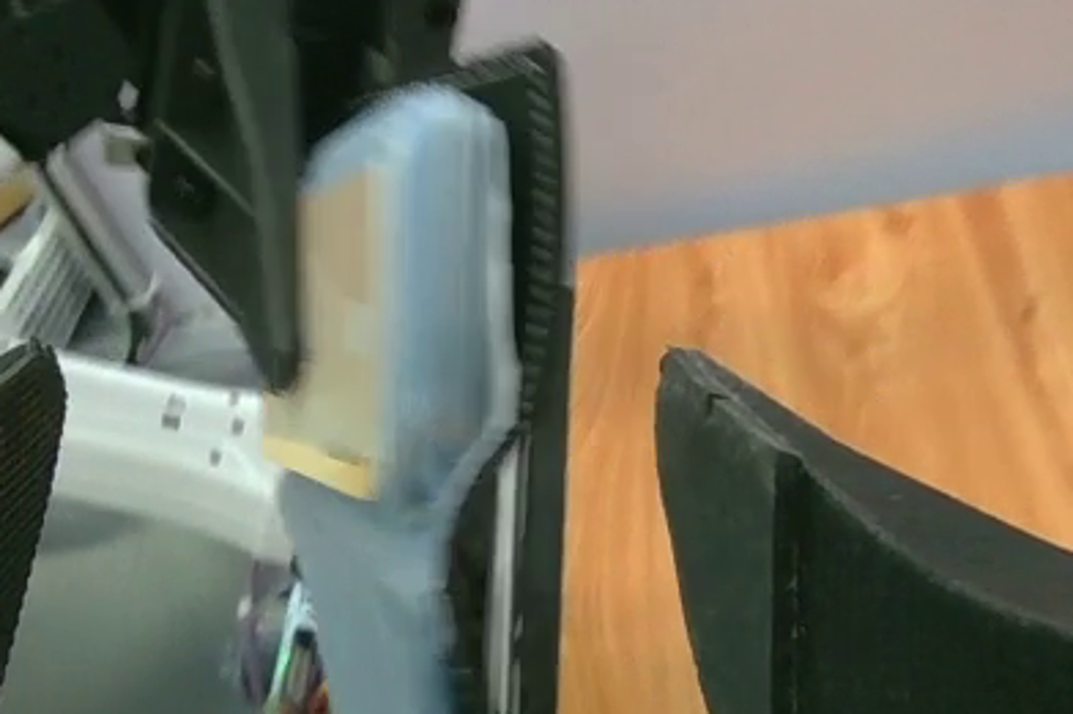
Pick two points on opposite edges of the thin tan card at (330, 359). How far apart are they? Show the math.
Actual size ≈ 5.2 cm
Edge pixels: (322, 483), (342, 185)
Apparent size = sqrt((342 - 322)^2 + (483 - 185)^2) = 299 px
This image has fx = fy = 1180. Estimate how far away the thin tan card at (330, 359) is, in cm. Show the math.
Distance from the camera = focal length * actual size / apparent size = 1180 * 5.2 / 299 = 20.5 cm
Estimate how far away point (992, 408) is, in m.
0.60
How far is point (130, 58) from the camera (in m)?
0.36
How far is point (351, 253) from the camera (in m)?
0.19
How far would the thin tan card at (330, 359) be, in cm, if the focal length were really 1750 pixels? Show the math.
Distance from the camera = focal length * actual size / apparent size = 1750 * 5.2 / 299 = 30.4 cm
